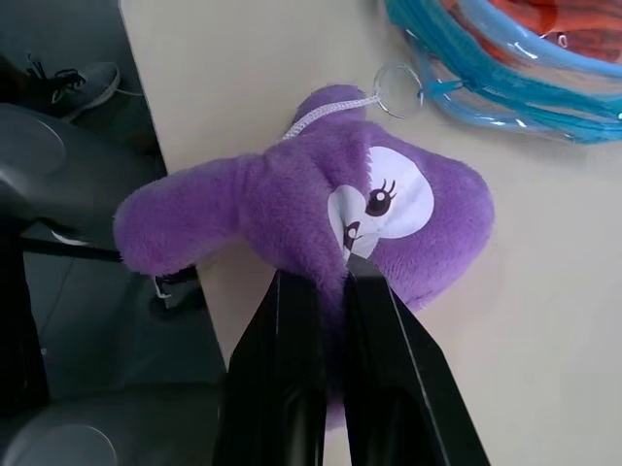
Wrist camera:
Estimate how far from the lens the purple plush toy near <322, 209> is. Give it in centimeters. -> 8.5 cm.
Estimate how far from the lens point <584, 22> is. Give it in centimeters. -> 16.3 cm.
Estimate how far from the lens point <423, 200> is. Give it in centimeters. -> 11.1 cm.
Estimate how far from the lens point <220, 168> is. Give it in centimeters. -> 9.7 cm.
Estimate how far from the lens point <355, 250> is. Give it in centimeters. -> 9.4 cm.
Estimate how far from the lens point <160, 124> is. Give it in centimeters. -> 17.0 cm.
